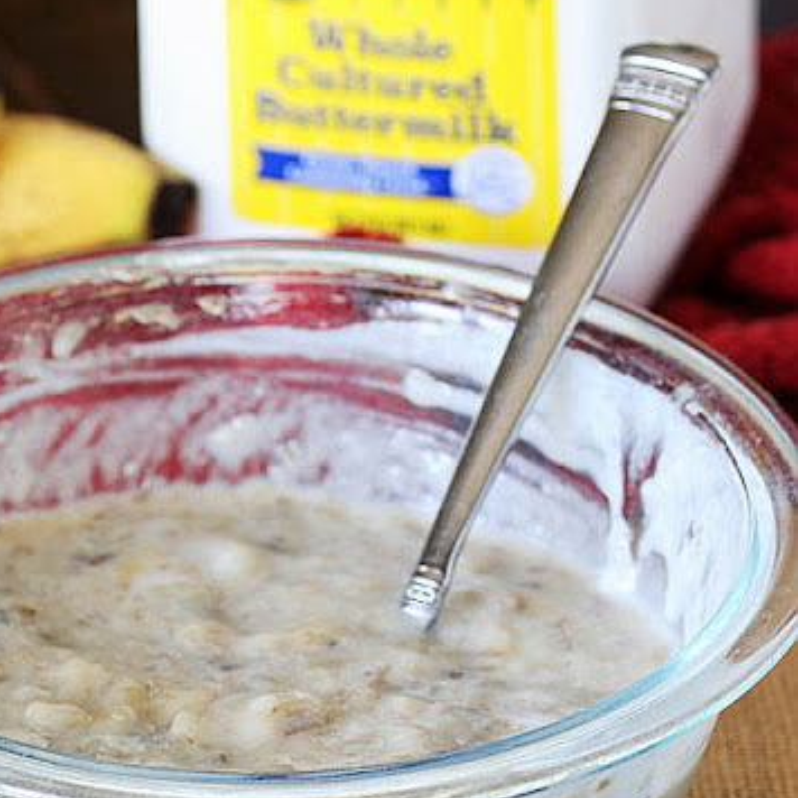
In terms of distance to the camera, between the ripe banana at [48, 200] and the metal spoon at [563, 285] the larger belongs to the ripe banana.
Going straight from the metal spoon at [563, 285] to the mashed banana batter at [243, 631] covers 83 mm.
